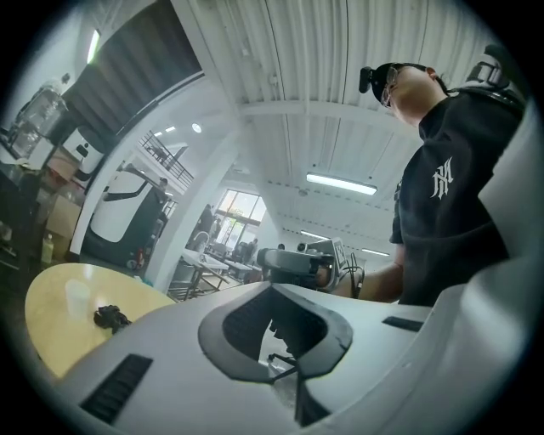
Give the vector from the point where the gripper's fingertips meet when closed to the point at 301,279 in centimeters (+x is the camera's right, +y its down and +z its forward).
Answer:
(4.3, 5.7, 10.2)

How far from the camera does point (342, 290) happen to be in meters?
0.24

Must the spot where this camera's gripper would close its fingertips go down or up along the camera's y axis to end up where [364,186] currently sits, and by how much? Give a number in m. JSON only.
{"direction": "up", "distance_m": 0.543}

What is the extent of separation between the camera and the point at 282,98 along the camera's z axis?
1.28 meters

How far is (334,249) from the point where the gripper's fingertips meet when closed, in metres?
0.16

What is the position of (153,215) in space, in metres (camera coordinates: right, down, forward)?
(-1.327, -0.026, 1.133)

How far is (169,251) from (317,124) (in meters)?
2.27

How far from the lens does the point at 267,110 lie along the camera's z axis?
1.36 metres

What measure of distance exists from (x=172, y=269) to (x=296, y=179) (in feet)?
8.28

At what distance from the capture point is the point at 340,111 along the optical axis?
3.647ft

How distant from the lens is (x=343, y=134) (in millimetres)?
1354

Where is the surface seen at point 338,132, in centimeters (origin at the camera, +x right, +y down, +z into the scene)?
(84.6, -109.7, 135.9)

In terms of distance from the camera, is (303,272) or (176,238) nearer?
(303,272)

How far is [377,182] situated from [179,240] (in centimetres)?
275.8

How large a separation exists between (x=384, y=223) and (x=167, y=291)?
3.87m

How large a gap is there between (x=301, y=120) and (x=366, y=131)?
0.84 m

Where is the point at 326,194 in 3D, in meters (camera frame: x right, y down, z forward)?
(1.116, -0.468, 2.503)

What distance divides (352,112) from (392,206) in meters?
1.77

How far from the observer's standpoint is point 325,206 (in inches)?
110.82

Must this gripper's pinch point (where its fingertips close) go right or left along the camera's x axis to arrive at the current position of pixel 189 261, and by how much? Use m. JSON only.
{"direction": "left", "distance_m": 0.931}

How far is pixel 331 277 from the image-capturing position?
0.21m

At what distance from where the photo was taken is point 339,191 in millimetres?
2243

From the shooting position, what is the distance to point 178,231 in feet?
3.71

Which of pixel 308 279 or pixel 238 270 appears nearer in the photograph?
pixel 308 279

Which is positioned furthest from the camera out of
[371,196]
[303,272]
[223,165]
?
[371,196]

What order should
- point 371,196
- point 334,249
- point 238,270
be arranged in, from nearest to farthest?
point 334,249, point 371,196, point 238,270

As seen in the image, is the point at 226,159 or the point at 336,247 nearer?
the point at 336,247
